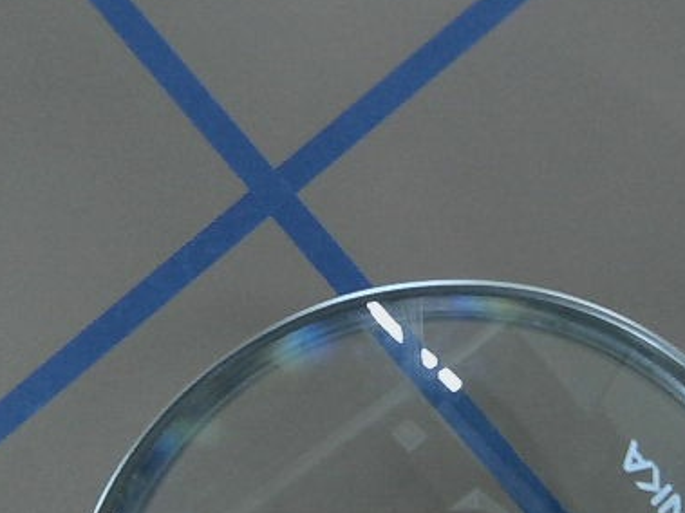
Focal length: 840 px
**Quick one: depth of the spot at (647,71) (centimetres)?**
25.6

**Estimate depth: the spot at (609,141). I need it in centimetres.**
25.5

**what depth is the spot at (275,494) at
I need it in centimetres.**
24.3

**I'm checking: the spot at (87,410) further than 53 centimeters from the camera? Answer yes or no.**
No

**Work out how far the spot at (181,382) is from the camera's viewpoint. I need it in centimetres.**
25.8

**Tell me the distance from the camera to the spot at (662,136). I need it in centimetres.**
25.3

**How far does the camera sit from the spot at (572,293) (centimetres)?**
25.1

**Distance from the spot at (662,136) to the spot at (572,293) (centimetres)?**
5.6

